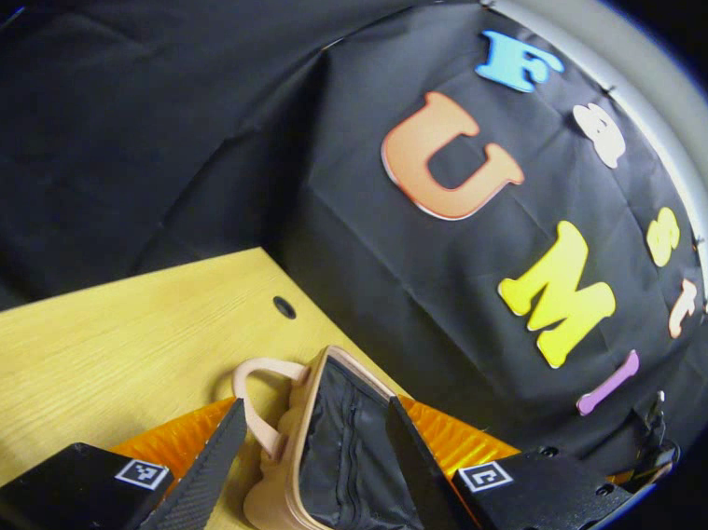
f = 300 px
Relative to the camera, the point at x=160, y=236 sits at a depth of 23.3 in.
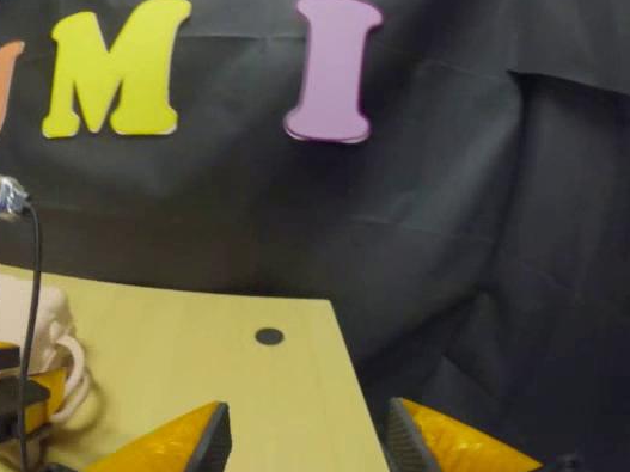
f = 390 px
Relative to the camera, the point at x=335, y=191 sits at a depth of 29.6 in.
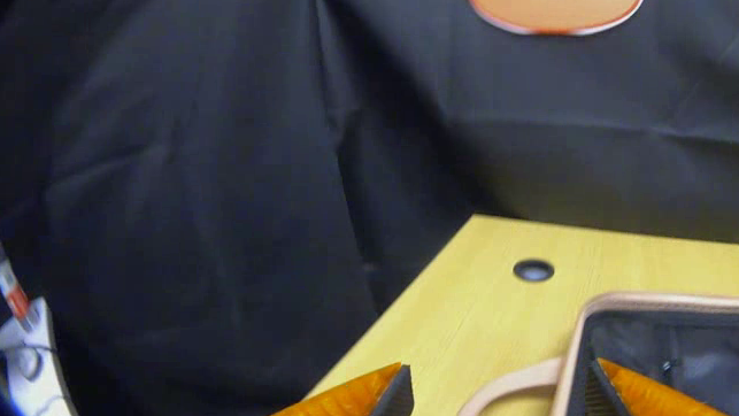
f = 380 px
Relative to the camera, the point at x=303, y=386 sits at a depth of 27.5 in.
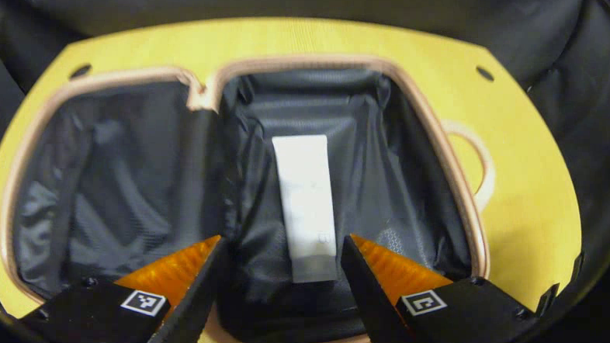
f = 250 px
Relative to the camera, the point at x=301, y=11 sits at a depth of 15.1 in.
